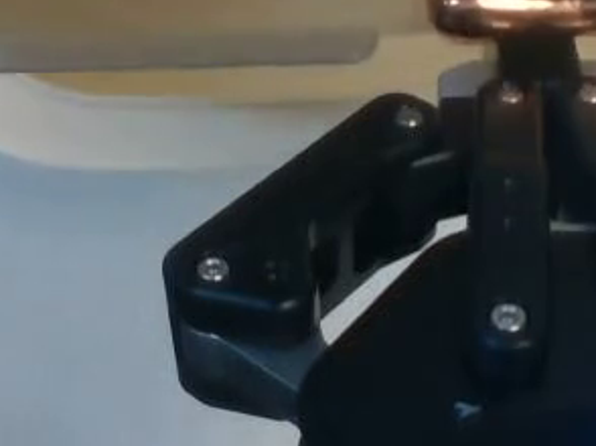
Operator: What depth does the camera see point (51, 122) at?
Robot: About 33.1cm.
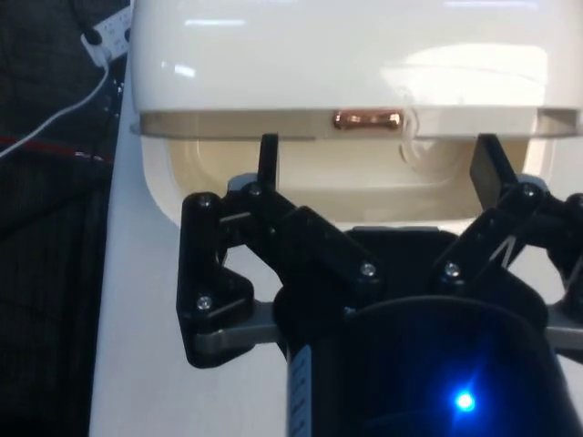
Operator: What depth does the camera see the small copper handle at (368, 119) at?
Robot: About 34.1cm.
